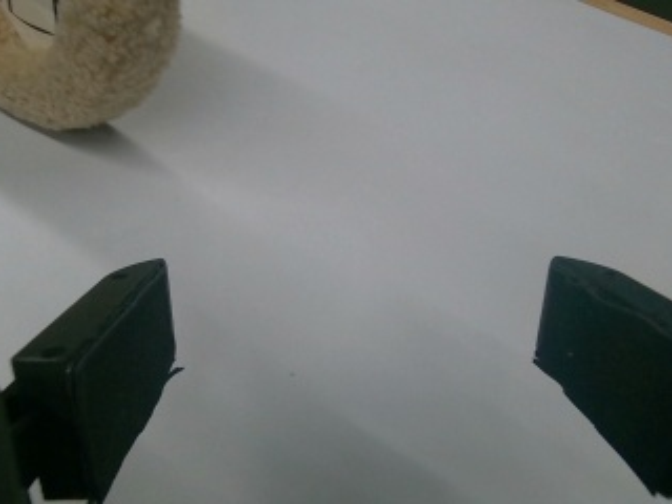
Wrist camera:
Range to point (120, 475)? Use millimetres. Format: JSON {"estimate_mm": 109}
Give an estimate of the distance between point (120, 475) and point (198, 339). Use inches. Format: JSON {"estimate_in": 1.6}
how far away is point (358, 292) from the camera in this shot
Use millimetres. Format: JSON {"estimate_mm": 157}
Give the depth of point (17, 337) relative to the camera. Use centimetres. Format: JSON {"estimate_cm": 12.3}
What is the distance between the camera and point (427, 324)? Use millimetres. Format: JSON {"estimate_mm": 156}
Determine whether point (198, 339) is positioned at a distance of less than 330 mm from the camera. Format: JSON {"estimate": true}
